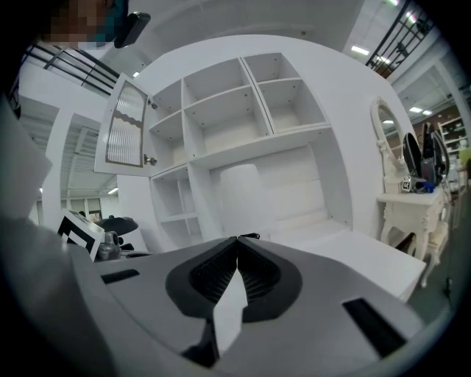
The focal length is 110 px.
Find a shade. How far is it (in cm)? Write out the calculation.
Position in the image: (247, 199)
Opposite edges: (239, 165), (249, 232)
Size in pixels = √((249 - 239)² + (232 - 165)²) = 68 px
Actual size ≈ 17.9 cm
Depth = focal length × actual size / size in pixels = 110 × 17.9 / 68 = 29.0 cm
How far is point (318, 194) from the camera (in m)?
0.642
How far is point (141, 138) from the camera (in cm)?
53.0
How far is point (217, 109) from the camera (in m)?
0.613
